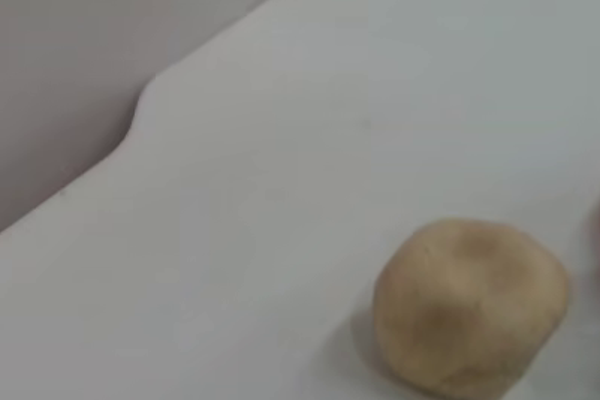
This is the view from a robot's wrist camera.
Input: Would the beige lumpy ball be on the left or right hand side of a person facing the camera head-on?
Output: Left.
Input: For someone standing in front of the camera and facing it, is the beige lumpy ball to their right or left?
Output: Left.
